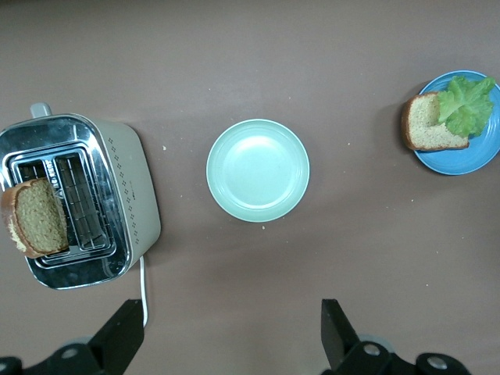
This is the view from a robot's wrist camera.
1. Left of the end effector or right of it, where's the toaster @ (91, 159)?
Left.
2. Distance of the toaster from the lens?
About 41.6 cm.
3. left or right for the plate @ (258, 163)
Right.
4. What's the along-axis gap between the gripper tips and the plate @ (258, 163)?
About 44.2 cm.
